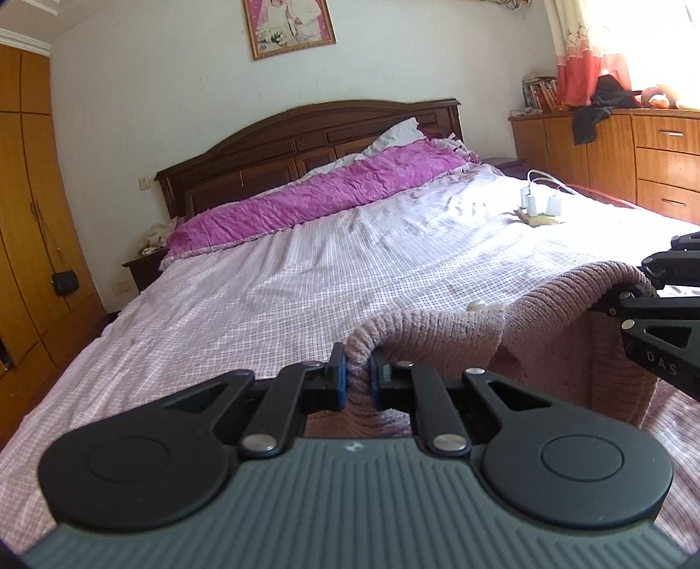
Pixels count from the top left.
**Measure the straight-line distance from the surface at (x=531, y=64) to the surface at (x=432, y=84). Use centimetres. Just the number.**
100

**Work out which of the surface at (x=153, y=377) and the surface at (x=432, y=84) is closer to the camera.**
surface at (x=153, y=377)

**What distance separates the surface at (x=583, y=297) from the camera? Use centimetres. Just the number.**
15

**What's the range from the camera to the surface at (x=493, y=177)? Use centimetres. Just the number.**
145

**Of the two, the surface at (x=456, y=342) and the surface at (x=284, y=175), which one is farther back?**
surface at (x=284, y=175)

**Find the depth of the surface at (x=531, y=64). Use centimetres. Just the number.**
200

